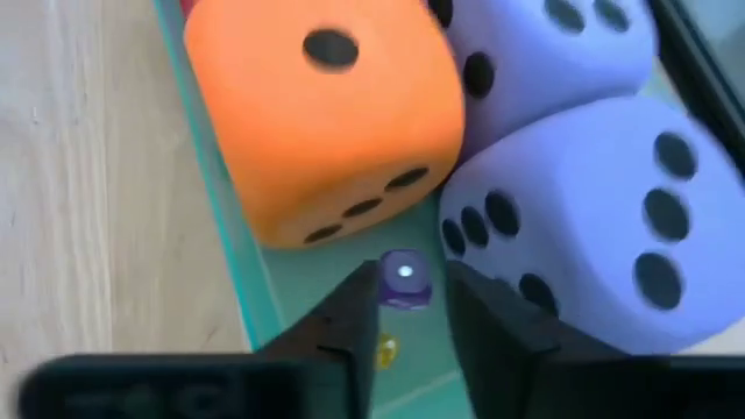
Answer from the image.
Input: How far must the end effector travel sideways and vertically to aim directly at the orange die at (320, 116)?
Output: Move 2.6 cm to the left and 4.3 cm up to align with the orange die at (320, 116).
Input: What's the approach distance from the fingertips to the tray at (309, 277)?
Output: 5.1 cm from the fingertips.
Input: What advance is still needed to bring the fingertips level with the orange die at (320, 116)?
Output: Approx. 1.4 cm.
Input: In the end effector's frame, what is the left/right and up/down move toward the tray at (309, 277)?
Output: To center the tray at (309, 277) on the tool axis, the gripper moves 4.0 cm to the left and 2.9 cm down.
